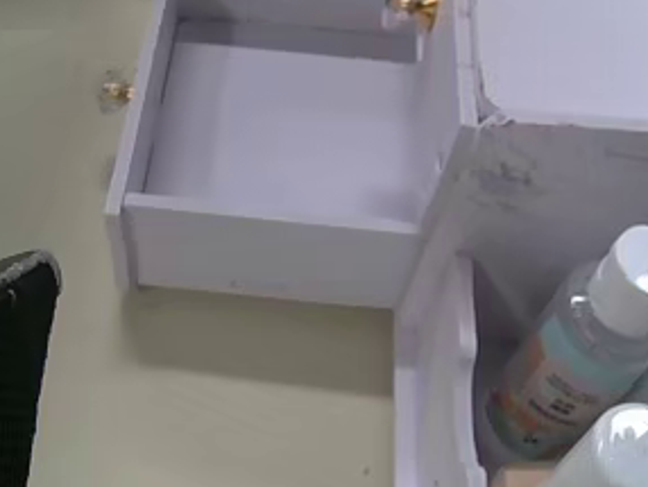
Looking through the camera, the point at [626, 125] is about 233 mm away.
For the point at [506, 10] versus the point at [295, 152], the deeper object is the point at [295, 152].
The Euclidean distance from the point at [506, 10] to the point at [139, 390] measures 172 mm.
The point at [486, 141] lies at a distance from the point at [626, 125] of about 36 mm.
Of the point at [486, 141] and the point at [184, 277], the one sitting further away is the point at [184, 277].
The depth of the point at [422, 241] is 284 mm.
